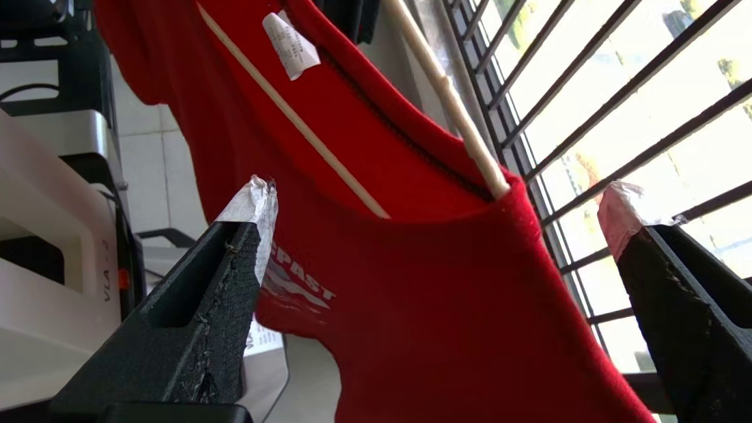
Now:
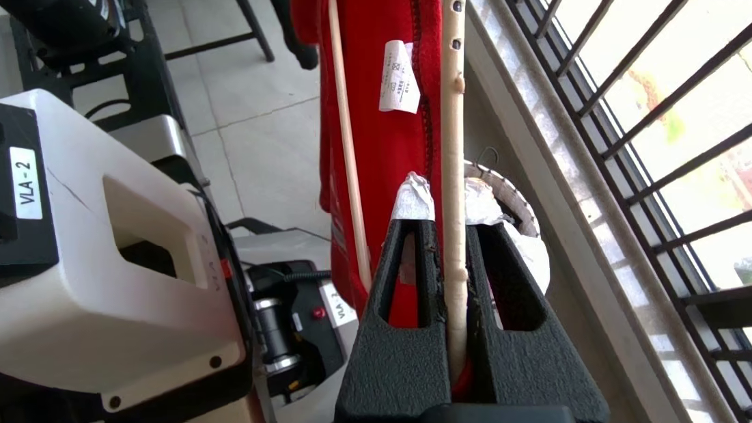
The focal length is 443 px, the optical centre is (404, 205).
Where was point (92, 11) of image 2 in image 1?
out of view
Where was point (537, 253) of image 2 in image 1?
hidden
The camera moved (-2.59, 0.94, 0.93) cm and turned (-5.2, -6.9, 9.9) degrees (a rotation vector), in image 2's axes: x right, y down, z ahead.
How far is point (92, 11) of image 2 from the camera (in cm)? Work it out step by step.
In image 1: out of view, so can't triangulate
Depth by eye ≈ 51.7 cm
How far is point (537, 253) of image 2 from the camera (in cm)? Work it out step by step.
In image 1: hidden, so can't triangulate
Depth by eye ≈ 94.4 cm
